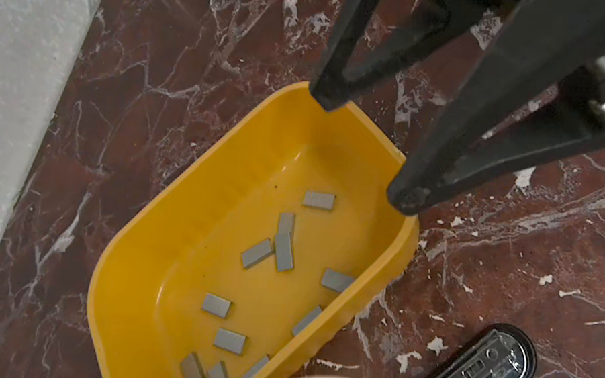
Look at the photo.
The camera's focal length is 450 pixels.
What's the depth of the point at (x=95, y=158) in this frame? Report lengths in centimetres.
~53.1 cm

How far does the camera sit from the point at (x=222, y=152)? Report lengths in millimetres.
~371 mm

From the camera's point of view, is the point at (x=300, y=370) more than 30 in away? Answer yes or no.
No

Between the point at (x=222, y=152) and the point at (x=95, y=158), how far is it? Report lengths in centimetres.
~23.4 cm

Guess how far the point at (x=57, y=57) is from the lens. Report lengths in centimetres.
~65.7 cm

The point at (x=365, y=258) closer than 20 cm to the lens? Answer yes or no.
No

